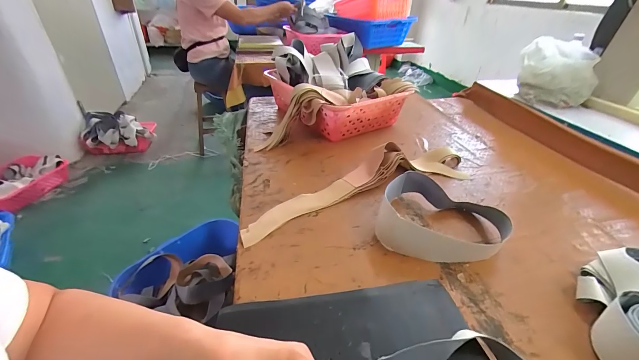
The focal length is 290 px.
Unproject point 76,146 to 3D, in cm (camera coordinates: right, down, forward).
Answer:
(-144.8, -20.0, 173.7)

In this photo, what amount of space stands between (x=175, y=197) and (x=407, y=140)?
1.381m

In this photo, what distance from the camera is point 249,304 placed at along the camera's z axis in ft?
1.267

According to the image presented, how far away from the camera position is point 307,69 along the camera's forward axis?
0.932 meters

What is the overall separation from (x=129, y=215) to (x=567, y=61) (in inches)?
73.26

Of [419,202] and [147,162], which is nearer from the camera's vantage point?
[419,202]

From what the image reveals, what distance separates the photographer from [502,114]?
38.89 inches

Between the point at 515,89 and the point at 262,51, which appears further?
the point at 262,51

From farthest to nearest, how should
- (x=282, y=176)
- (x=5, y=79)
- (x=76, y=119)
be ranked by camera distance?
(x=76, y=119) → (x=5, y=79) → (x=282, y=176)

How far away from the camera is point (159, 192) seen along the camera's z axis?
5.521 feet

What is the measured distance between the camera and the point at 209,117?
1973 millimetres

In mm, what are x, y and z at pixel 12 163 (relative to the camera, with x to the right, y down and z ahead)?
(-1594, -84, 1511)

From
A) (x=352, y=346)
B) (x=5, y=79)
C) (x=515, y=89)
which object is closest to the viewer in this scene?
(x=352, y=346)

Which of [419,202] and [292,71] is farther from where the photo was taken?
[292,71]

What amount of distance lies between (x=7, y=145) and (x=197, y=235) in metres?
1.225

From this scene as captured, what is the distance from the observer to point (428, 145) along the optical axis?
0.822m

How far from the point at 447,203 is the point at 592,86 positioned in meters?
0.693

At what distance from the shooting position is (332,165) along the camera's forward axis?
70.5 cm

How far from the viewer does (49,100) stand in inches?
62.86

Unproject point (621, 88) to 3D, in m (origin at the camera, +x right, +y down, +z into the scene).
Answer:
(0.908, -0.275, 0.874)

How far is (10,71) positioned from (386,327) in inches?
83.30

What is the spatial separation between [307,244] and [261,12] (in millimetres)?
1339

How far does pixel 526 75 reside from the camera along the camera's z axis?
0.906 meters
